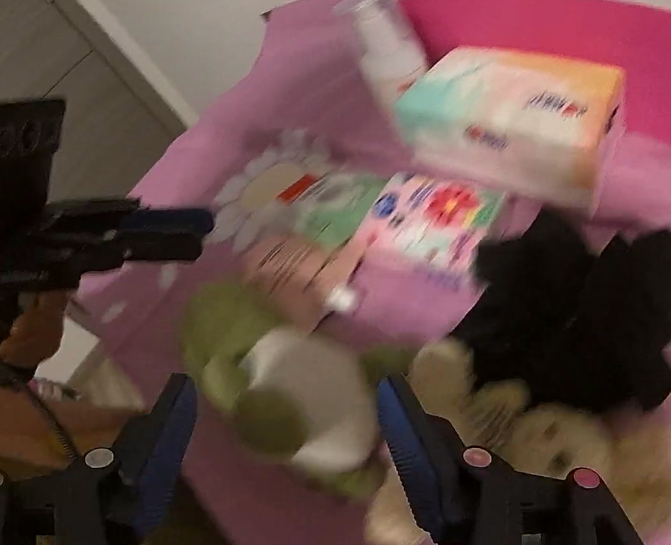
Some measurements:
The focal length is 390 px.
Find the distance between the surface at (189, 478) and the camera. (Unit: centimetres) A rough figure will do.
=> Roughly 19 centimetres.
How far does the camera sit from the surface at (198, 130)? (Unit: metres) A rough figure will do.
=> About 0.50 metres.
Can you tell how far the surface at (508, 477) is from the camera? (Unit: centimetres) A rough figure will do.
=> It's about 7 centimetres away.
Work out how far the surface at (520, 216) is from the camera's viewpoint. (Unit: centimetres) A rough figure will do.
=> It's 20 centimetres away.
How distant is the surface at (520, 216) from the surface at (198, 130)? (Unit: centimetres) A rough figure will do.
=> ~45 centimetres
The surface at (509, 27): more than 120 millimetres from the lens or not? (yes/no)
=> yes
